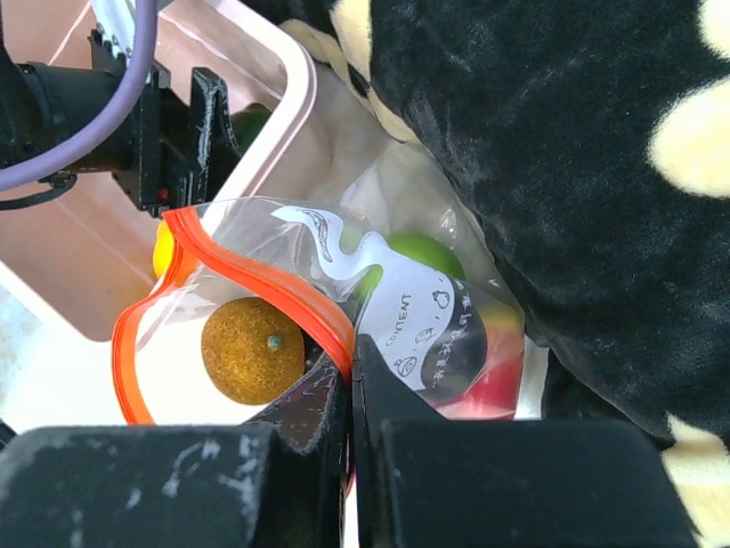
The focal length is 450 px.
true distance point (x=566, y=115) to point (x=645, y=364) (centimetres):
11
distance camera to point (x=5, y=312) (centimetres):
44
point (x=71, y=305) z distance from camera (centimetres):
32
distance point (x=17, y=429) to point (x=71, y=305) (centimetres):
22
point (x=566, y=115) z-depth (centimetres):
18
